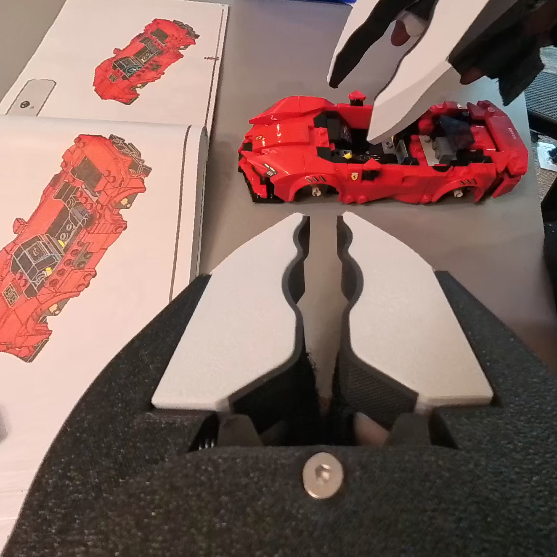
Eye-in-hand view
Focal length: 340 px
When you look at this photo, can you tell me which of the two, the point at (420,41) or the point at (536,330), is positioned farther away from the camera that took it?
The point at (536,330).

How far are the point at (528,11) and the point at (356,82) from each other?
15.3 cm.

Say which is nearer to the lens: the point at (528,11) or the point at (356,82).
The point at (528,11).

